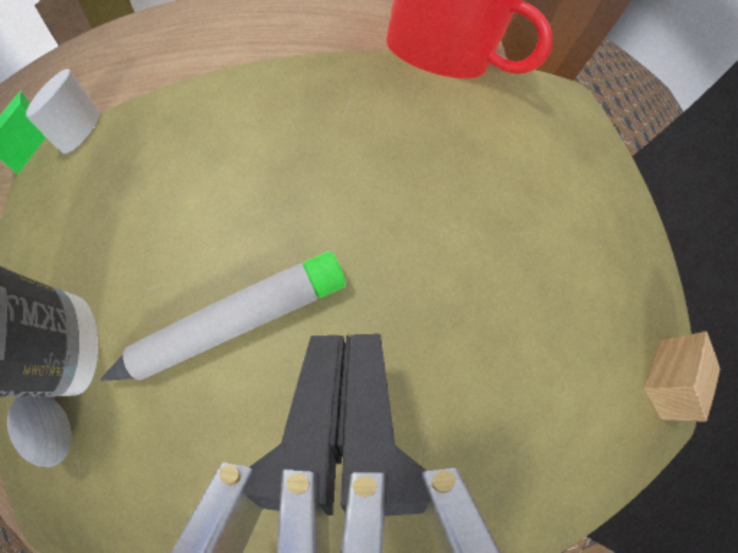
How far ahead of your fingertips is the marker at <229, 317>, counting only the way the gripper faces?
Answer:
about 1.6 cm
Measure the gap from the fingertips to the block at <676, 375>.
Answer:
about 20.8 cm
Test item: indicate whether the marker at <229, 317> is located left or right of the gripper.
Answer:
left
